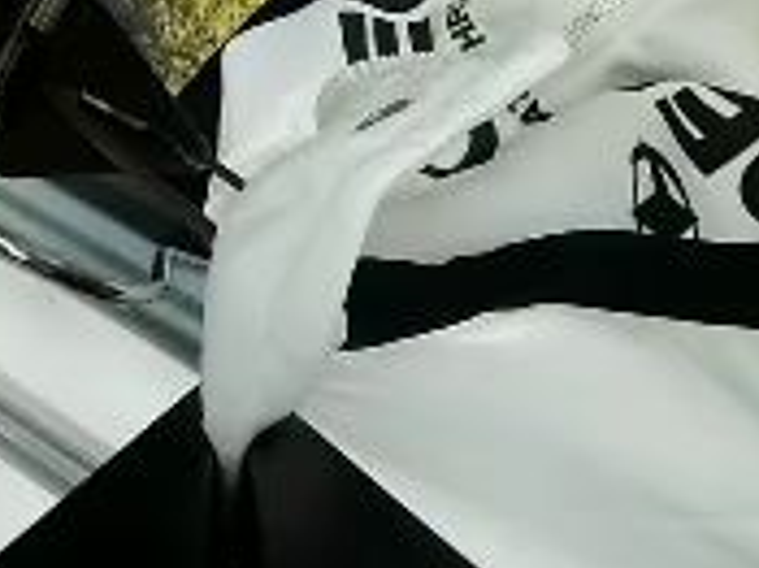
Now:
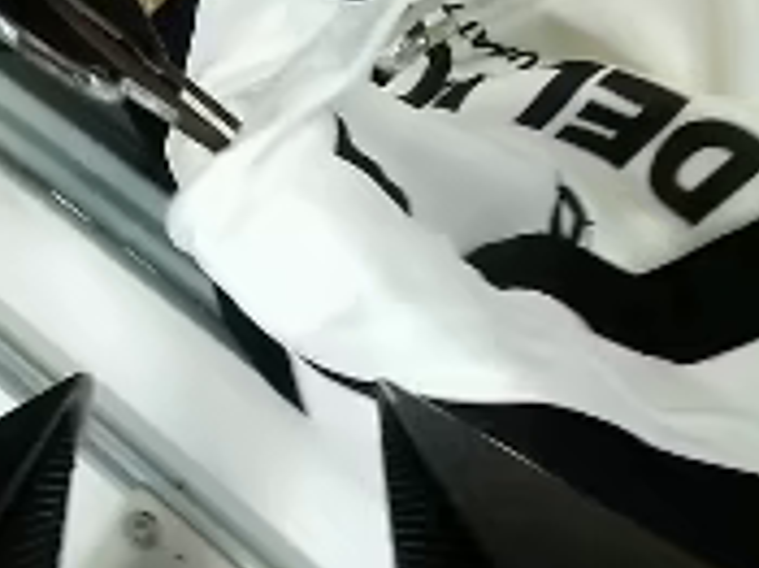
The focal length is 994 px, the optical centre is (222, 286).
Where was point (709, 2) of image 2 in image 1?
out of view
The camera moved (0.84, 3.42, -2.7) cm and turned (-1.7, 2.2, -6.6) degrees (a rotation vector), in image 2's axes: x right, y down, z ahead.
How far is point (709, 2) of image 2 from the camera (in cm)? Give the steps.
In image 1: out of view, so can't triangulate
Depth by eye ≈ 33.4 cm
